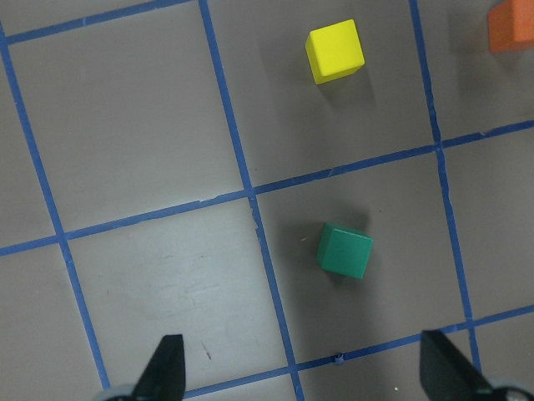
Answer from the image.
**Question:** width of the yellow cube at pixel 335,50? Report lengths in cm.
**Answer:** around 6.2 centimeters

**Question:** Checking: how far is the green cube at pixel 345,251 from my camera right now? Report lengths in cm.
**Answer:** around 44.3 centimeters

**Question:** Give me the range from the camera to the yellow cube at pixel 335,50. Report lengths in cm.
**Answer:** around 41.7 centimeters

